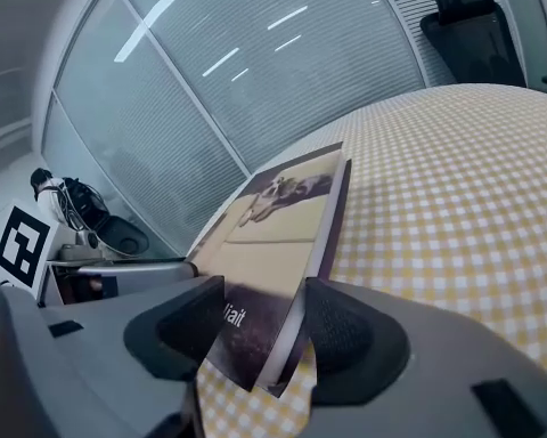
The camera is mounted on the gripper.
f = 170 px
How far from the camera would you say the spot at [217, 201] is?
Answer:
roughly 109.6 centimeters
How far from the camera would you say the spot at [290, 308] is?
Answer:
roughly 8.8 centimeters
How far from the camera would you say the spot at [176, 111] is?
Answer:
roughly 74.3 centimeters
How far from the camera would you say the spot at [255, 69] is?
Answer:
roughly 61.0 centimeters
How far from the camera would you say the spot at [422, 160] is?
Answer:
roughly 22.3 centimeters
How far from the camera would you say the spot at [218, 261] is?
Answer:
roughly 13.4 centimeters
